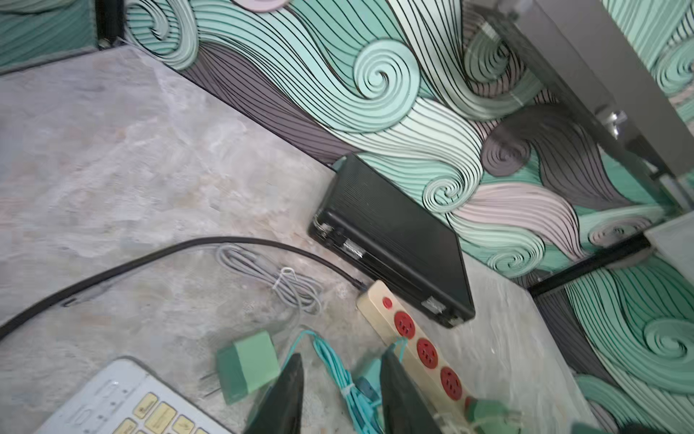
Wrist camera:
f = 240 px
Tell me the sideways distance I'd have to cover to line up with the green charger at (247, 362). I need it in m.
It comes to 0.083 m to the left.
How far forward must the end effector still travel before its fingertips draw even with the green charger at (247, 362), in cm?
Looks like 7.4 cm.
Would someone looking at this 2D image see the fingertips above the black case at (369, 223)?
No.
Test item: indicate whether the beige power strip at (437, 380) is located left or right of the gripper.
Confirmed: right.
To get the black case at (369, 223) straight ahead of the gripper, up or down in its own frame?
To aim directly at the black case at (369, 223), the end effector must shift, in its own frame, down.
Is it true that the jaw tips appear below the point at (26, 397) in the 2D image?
No.
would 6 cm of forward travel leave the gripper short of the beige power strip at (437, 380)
yes
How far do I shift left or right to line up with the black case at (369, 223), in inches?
1.7 in to the right to line up with the black case at (369, 223).
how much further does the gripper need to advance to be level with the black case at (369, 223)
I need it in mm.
Roughly 269 mm.
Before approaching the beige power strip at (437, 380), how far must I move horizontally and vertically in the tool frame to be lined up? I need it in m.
The sideways and vertical offset from the gripper's axis to the beige power strip at (437, 380) is 0.123 m to the right and 0.226 m down.
